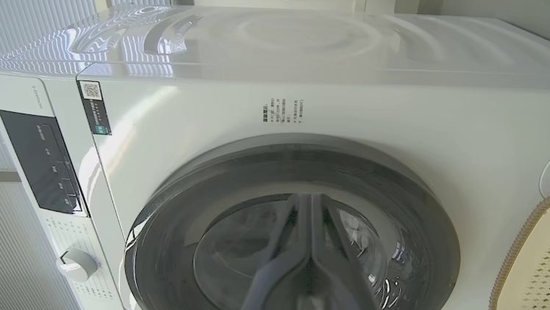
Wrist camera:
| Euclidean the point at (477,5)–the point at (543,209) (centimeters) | 56.7 |
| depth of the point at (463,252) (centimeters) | 51.8 |
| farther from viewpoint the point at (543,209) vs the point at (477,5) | point at (477,5) |
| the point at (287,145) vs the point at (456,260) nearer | point at (287,145) |
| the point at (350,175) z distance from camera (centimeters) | 40.4 |
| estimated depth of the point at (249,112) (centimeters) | 40.7 |
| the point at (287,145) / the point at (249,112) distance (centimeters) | 5.7 |
